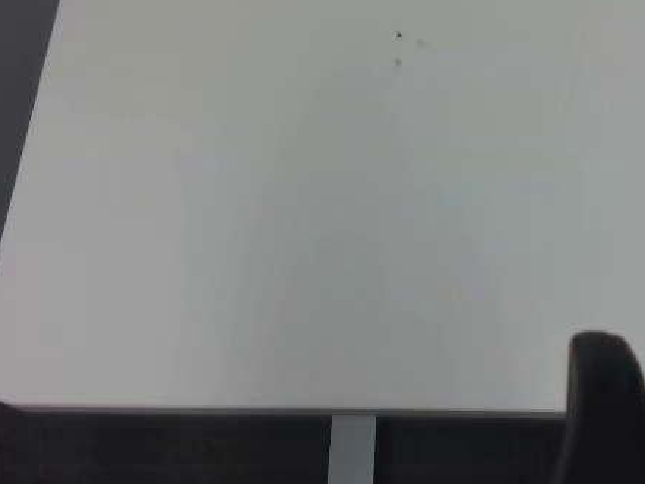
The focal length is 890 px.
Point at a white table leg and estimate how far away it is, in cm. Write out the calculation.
Position in the image: (351, 468)
Endpoints: (328, 474), (374, 476)
Span in pixels = sqrt((374 - 328)**2 + (476 - 474)**2) = 46 px
Real span ~ 6.1 cm
Distance = focal length * real span / span in pixels = 890 * 6.1 / 46 = 118.0 cm
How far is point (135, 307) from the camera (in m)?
0.493
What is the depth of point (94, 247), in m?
0.508
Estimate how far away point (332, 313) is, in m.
0.490
